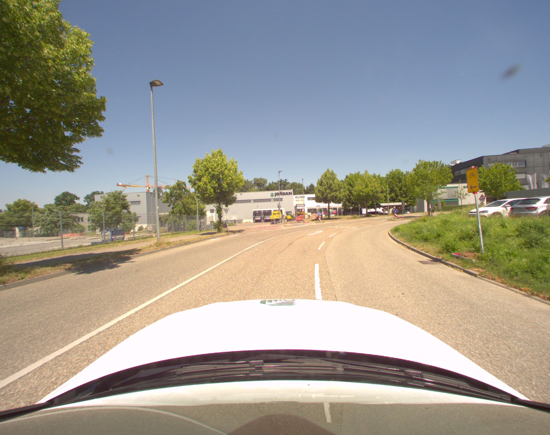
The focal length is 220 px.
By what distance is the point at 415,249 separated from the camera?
346 inches

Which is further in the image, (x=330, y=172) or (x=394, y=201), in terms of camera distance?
(x=394, y=201)

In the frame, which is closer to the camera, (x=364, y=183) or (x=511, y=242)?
(x=511, y=242)

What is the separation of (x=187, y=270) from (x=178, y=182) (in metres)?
36.0

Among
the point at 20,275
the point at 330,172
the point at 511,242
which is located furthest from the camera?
the point at 330,172

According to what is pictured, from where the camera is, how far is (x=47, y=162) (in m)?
6.91

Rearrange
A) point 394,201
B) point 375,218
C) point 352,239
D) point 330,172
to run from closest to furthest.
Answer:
point 352,239
point 375,218
point 330,172
point 394,201

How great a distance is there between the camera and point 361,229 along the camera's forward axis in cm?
2132

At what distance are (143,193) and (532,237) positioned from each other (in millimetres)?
78290

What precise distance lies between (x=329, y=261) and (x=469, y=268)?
3544 millimetres

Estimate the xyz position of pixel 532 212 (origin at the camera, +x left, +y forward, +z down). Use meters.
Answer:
(-13.90, 11.78, -0.27)

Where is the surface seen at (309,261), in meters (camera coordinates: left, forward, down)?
(-1.16, 7.33, 1.44)

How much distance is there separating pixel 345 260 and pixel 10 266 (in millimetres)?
9083

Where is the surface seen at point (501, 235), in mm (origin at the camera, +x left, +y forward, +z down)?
(-8351, 8072, 659)

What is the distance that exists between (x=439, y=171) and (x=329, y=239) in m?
33.5

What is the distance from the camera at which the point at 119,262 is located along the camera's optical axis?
7806mm

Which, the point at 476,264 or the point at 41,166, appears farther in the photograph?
the point at 41,166

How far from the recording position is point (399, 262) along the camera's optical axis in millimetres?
6801

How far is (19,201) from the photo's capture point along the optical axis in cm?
6078

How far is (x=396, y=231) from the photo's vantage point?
14914 millimetres

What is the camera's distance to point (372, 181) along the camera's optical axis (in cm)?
4315

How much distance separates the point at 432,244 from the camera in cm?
852

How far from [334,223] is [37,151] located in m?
28.7
